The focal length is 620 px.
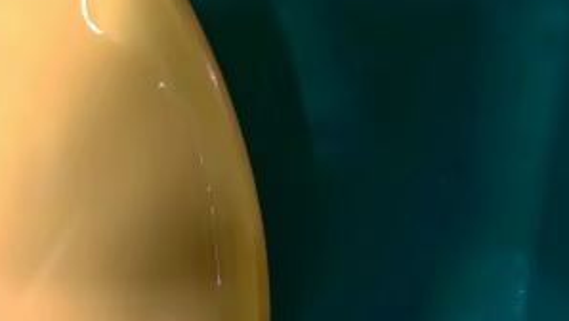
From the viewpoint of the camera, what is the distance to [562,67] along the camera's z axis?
0.087m

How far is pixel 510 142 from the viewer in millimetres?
91

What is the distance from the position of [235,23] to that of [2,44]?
0.115 ft

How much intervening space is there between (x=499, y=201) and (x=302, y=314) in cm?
3.5

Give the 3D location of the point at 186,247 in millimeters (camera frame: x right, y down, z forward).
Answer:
(-16, 14, 97)

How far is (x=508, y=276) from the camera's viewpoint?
0.097 m

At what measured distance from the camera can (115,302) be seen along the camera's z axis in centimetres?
10.1

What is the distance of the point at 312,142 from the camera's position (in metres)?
0.093

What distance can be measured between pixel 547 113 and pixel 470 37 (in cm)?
1.6

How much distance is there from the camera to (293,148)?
0.094 m

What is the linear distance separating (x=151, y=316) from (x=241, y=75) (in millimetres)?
42

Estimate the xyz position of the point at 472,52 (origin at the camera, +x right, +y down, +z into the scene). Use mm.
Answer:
(26, -15, 88)

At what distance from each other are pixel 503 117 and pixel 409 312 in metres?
0.034

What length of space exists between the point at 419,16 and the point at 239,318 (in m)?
0.053

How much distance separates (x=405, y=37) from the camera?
0.288 ft

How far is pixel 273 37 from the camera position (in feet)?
0.293

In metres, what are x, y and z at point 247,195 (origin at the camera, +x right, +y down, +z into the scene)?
(-0.006, 0.005, 0.094)

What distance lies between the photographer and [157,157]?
9.3cm
